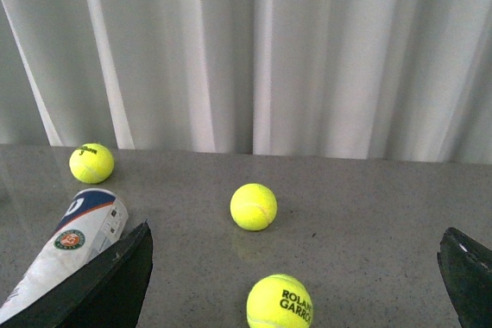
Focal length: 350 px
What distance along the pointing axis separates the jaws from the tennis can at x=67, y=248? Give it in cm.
19.8 centimeters.
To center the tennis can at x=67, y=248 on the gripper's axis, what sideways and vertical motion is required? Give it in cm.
22.2 centimeters left, 20.3 centimeters down.
